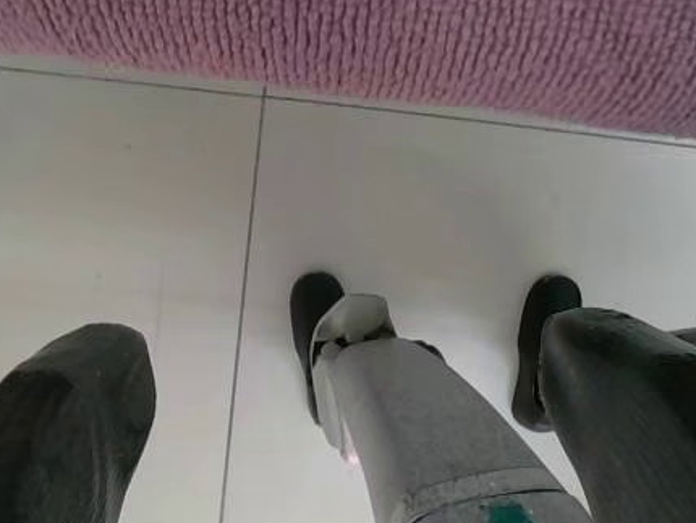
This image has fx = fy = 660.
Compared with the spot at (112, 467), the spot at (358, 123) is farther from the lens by 25 inches.
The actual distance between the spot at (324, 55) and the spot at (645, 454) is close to 3 inches.
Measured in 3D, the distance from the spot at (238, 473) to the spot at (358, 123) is 17 inches.
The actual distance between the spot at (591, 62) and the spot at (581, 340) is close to 2 inches.
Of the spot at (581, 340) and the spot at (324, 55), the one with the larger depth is the spot at (324, 55).
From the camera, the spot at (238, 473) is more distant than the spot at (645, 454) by 27 inches.
